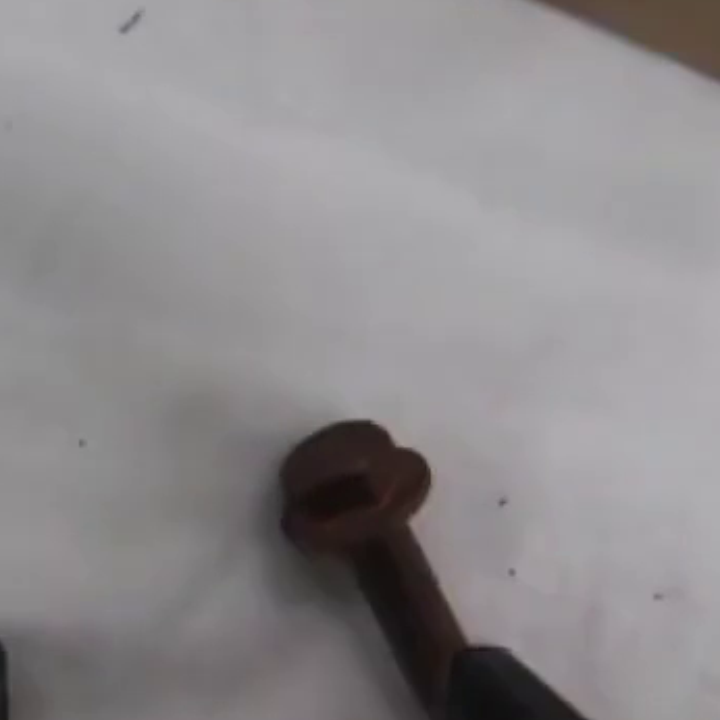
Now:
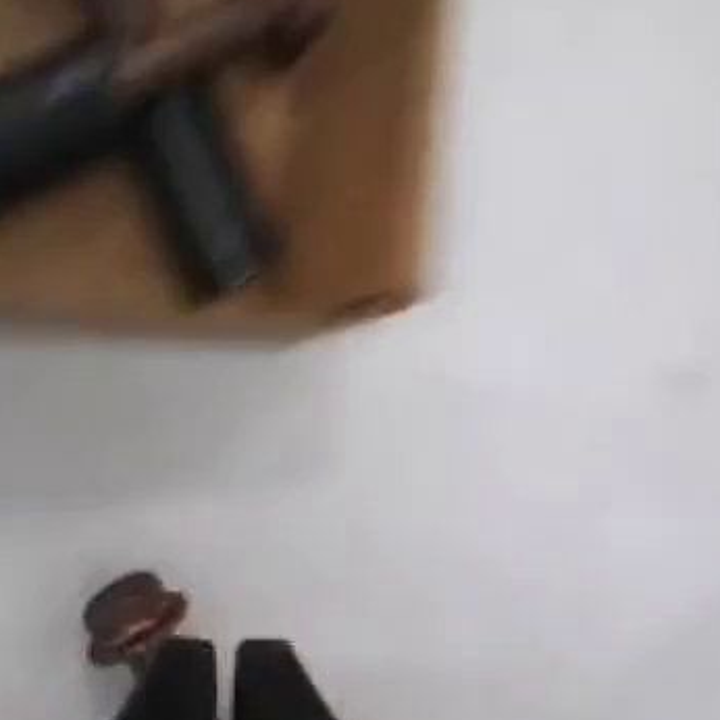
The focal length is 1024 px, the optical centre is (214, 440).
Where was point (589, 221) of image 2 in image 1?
out of view
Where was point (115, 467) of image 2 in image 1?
[620, 190]
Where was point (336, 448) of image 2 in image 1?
out of view
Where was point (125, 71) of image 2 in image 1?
out of view
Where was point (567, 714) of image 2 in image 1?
out of view
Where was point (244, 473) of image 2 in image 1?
out of view
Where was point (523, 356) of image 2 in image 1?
out of view
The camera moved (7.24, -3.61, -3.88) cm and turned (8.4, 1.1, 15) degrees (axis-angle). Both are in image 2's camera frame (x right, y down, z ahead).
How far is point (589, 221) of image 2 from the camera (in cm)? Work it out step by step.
Same point in image 1: out of view, so can't triangulate
Depth by eye: about 27.2 cm
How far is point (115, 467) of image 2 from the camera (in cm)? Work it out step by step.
Same point in image 1: (620, 190)
Lens distortion: small
With the camera's turn undone = (620, 190) rotated by (-8.4, -1.1, -15) degrees = (529, 255)
Shift in x = 529 - 115 = 414 px
Pixels from centre = 529 - 214 = 315 px
Depth = (focal length * move right - pixels from centre * move ahead) / shift = (1024 * 7.24 - 315 * (-3.88)) / 414 = (7413.76 - (-1222.2)) / 414 = 8635.96 / 414 = 20.9 cm
